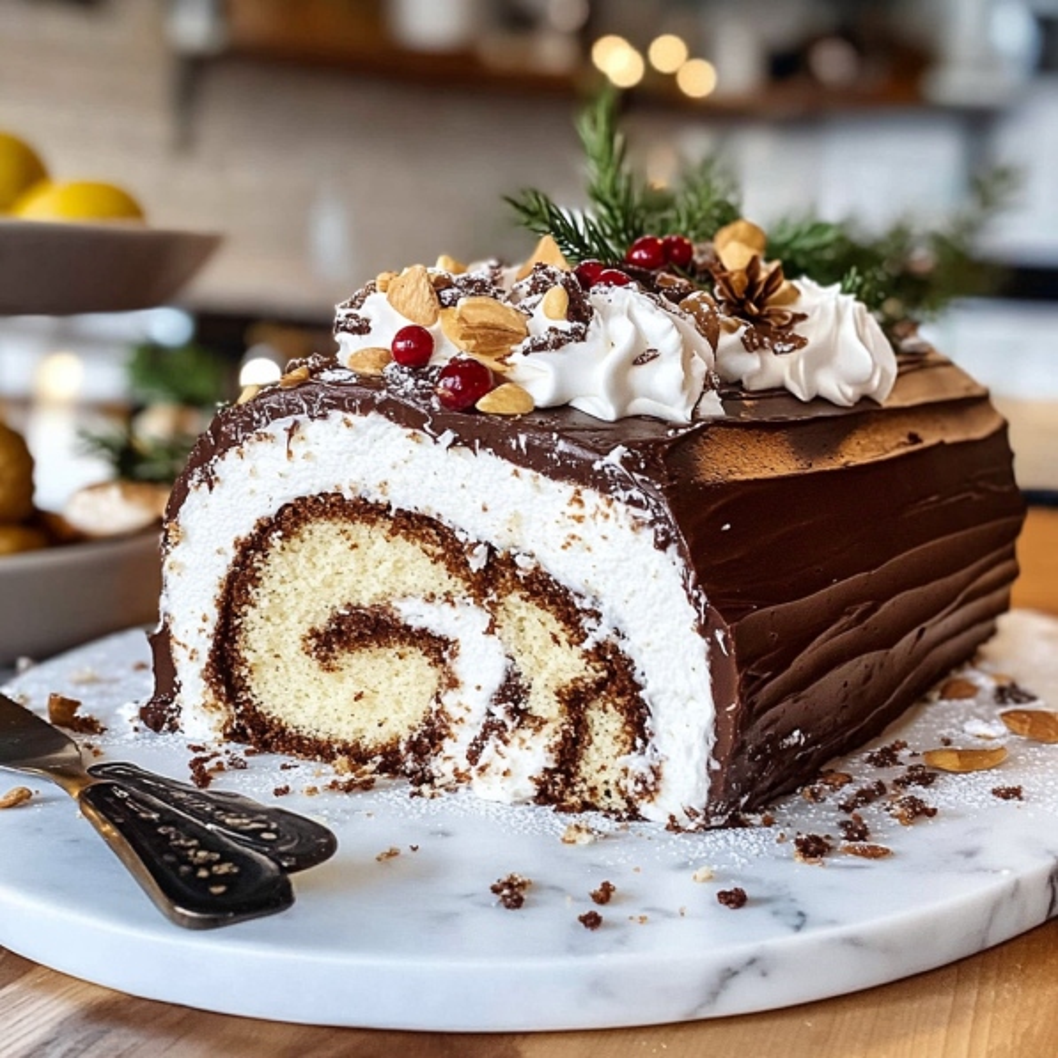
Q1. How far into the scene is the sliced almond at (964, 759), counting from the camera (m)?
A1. approximately 0.442 meters

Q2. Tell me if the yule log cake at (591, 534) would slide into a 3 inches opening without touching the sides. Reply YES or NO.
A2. NO

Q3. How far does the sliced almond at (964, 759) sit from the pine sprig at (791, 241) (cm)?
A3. approximately 16.6 centimeters

